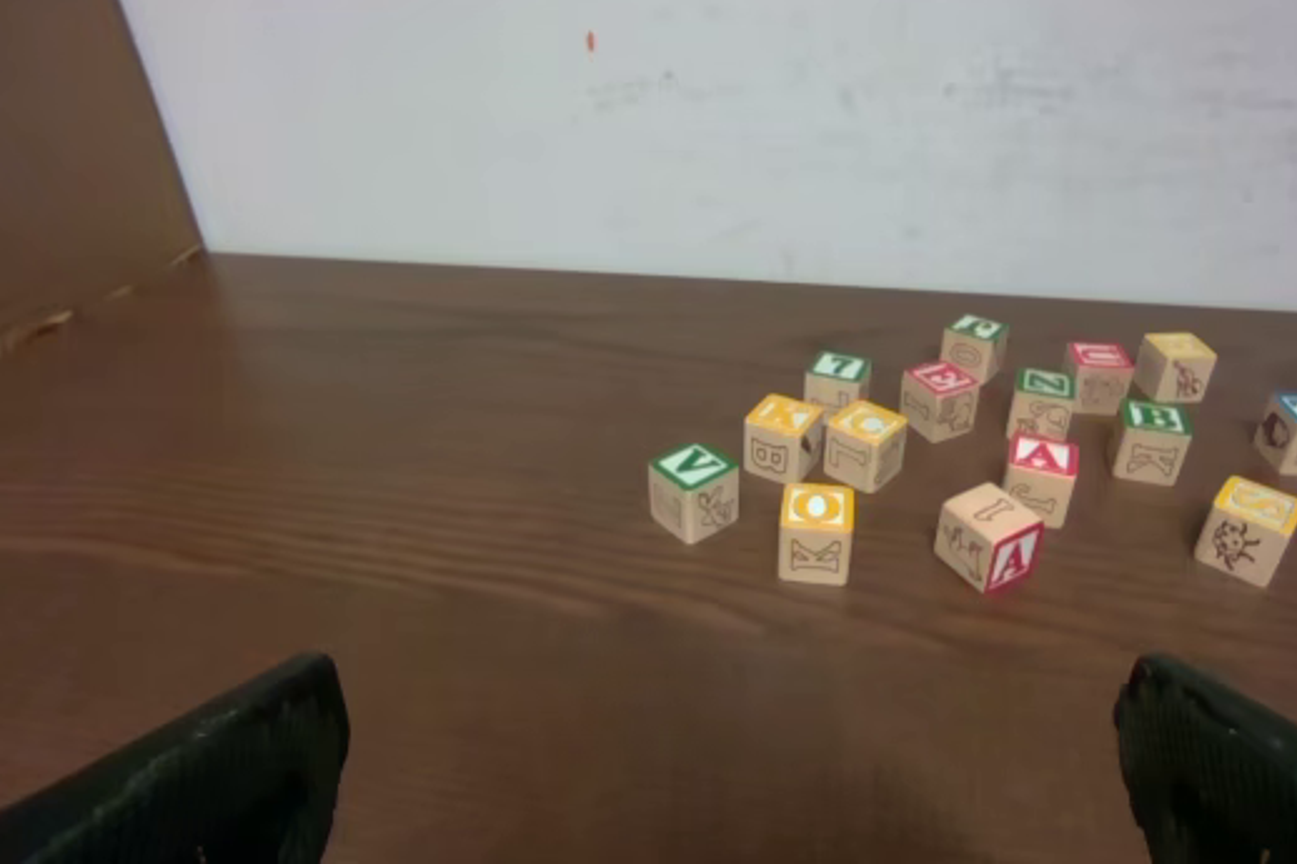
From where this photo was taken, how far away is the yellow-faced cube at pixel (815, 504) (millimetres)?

Roughly 340 millimetres.

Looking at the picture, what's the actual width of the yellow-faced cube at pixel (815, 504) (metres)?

My estimate is 0.028 metres.

